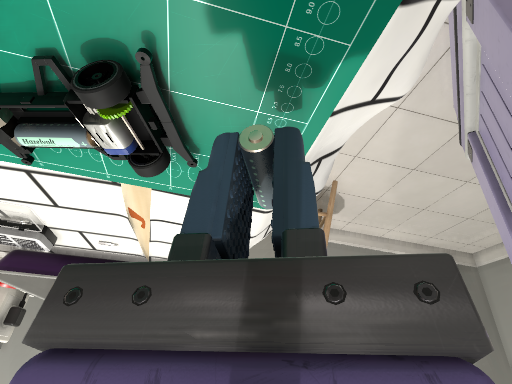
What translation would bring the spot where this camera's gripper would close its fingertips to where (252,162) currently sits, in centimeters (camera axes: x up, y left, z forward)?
(-0.1, 0.5, -1.4)

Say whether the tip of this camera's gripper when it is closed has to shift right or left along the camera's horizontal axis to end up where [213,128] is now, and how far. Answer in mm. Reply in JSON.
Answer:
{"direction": "left", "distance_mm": 30}

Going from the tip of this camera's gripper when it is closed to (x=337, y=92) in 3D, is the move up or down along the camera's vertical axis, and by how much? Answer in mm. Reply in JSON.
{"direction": "up", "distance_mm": 39}

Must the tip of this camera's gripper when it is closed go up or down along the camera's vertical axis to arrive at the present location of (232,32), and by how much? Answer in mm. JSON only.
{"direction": "up", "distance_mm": 58}

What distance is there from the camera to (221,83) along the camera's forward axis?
5.97 inches

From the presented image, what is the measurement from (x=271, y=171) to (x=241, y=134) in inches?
0.81

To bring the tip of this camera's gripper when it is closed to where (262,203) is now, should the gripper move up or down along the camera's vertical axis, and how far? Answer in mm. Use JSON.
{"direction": "down", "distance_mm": 18}

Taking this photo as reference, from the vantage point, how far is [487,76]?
25.69 inches

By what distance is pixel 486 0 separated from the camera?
490mm

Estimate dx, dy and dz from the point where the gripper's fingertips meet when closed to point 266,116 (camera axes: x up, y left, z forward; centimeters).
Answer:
(3.1, -0.3, 3.8)

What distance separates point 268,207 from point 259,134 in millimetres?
48

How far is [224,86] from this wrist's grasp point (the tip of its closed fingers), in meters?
0.052

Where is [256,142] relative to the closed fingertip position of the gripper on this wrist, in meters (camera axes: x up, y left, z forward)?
(0.006, 0.003, -0.019)

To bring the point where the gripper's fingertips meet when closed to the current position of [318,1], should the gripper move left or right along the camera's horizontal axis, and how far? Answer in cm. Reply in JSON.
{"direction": "right", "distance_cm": 2.2}

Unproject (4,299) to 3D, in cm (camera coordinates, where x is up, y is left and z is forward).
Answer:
(-23.8, 55.6, 64.2)

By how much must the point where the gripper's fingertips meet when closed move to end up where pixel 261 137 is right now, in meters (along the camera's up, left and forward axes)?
(0.008, 0.001, -0.019)

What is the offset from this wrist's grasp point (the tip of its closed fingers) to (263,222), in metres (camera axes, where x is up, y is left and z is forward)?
(-0.044, -0.004, 0.165)

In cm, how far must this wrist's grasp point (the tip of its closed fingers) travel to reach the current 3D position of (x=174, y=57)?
6.8

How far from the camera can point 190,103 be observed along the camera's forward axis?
0.540ft
